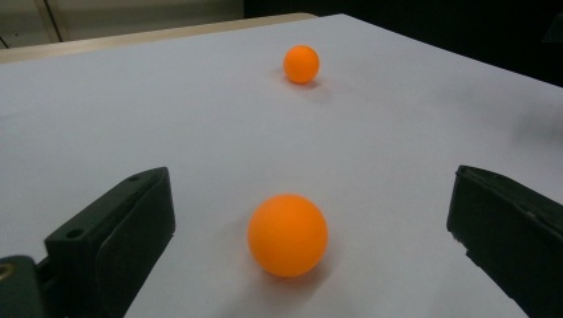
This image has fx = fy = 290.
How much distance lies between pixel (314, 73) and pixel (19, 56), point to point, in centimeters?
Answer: The distance of pixel (314, 73) from pixel (19, 56) is about 34.0 centimeters.
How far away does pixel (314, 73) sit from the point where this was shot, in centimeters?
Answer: Pixel (314, 73) lies at roughly 31.1 centimeters from the camera.
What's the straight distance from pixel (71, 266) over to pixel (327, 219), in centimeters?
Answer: The distance separating pixel (71, 266) and pixel (327, 219) is roughly 14.9 centimeters.
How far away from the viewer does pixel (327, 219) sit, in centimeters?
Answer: In this image, the depth of pixel (327, 219) is roughly 18.3 centimeters.
